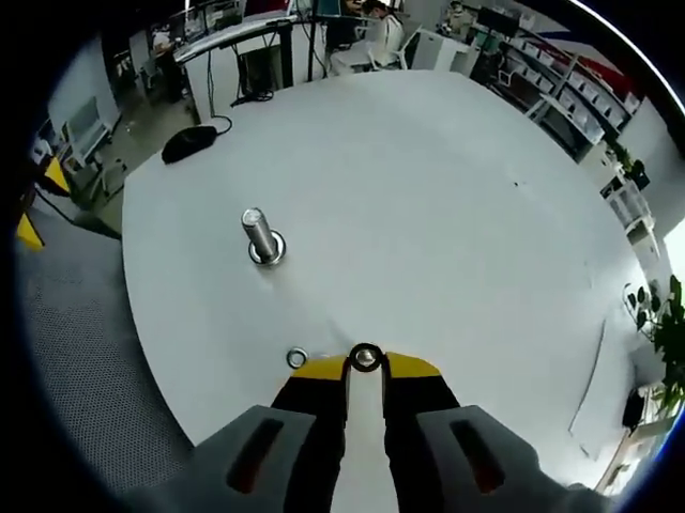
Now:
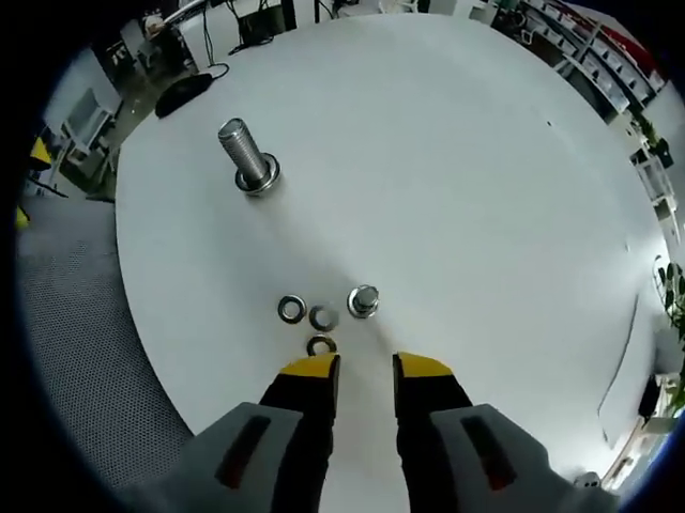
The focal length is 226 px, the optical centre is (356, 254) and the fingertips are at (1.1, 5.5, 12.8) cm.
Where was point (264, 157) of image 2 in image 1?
[273, 235]
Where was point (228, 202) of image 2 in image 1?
[237, 267]
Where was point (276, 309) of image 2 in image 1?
[285, 358]
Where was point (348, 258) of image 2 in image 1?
[343, 320]
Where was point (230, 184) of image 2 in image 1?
[241, 251]
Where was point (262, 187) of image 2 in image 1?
[272, 262]
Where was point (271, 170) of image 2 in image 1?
[279, 247]
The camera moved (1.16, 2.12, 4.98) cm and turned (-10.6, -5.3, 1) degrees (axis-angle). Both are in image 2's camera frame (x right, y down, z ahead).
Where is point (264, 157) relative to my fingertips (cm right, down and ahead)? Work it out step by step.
In image 1: (273, 235)
Lens distortion: too large to triangulate
Depth ~ 15.9 cm
Right of the camera ~ -7.3 cm
Down from the camera ~ -7.8 cm
From the fingertips = (right, down, depth) - fingertips = (-7.3, -7.8, 15.9) - (1.1, 5.5, 12.8) = (-8.4, -13.3, 3.1) cm
Between the fingers? no
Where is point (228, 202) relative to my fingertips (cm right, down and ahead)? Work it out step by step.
In image 1: (237, 267)
Lens distortion: too large to triangulate
Depth ~ 16.8 cm
Right of the camera ~ -11.0 cm
Down from the camera ~ -4.5 cm
From the fingertips = (right, down, depth) - fingertips = (-11.0, -4.5, 16.8) - (1.1, 5.5, 12.8) = (-12.1, -10.0, 4.0) cm
Between the fingers? no
